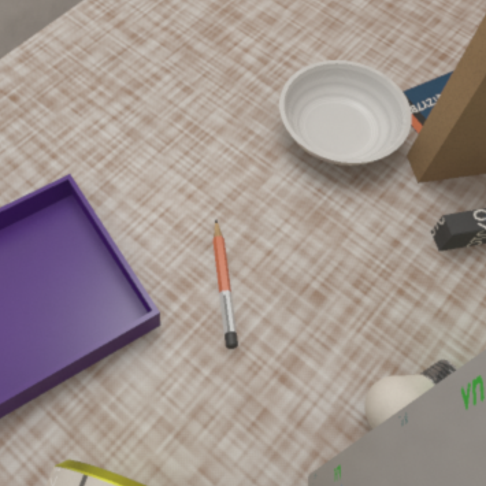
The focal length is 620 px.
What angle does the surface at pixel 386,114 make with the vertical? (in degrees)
41 deg
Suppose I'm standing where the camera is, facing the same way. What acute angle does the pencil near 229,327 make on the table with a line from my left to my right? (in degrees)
83 deg
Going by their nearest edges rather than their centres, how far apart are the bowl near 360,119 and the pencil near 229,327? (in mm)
72mm
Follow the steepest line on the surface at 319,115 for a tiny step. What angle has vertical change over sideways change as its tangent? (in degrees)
1 deg
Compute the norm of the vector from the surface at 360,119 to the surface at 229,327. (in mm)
183mm
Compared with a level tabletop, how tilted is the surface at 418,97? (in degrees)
0 deg
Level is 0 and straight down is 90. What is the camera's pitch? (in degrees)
61 deg
